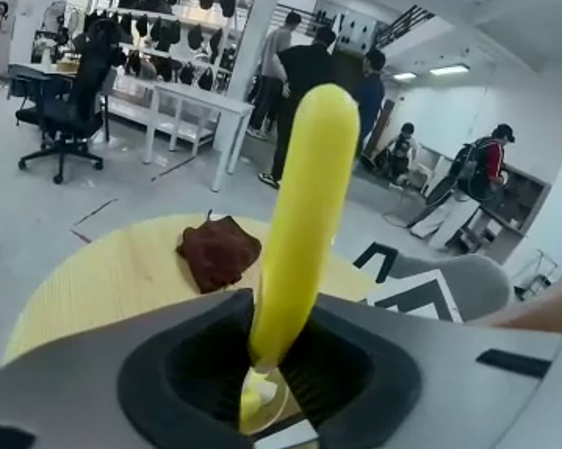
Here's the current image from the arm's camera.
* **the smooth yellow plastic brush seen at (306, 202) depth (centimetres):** 7
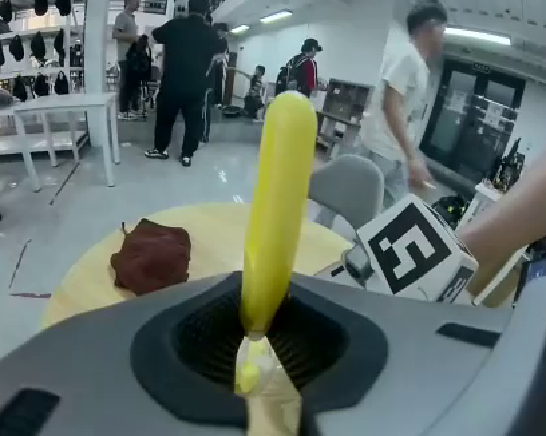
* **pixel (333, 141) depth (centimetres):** 321
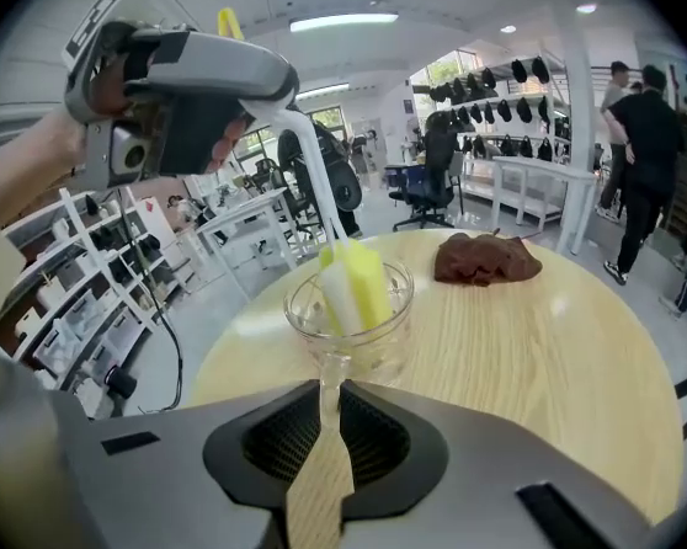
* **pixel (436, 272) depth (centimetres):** 24
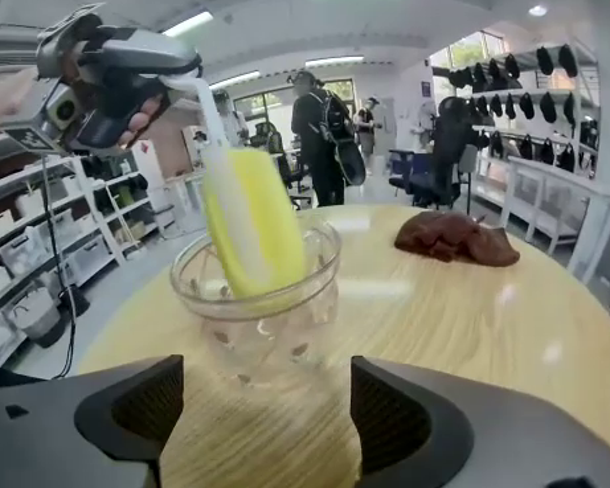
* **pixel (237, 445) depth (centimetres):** 8
